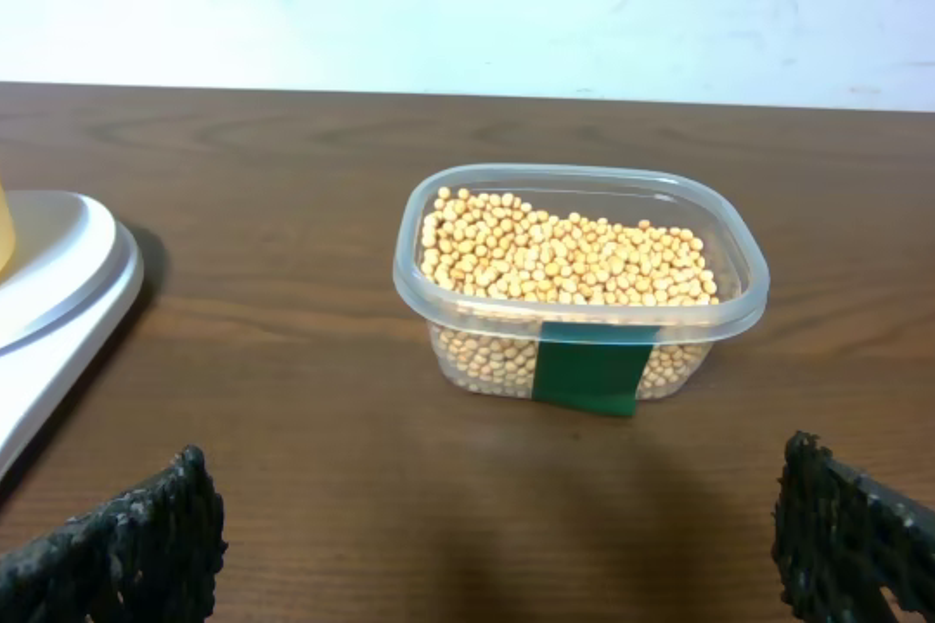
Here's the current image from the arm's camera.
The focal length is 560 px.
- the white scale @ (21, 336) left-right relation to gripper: Left
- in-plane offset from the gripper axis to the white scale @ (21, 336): Left 21.1 cm, down 4.4 cm
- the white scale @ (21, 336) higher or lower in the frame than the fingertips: Higher
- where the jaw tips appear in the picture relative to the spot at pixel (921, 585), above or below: Above
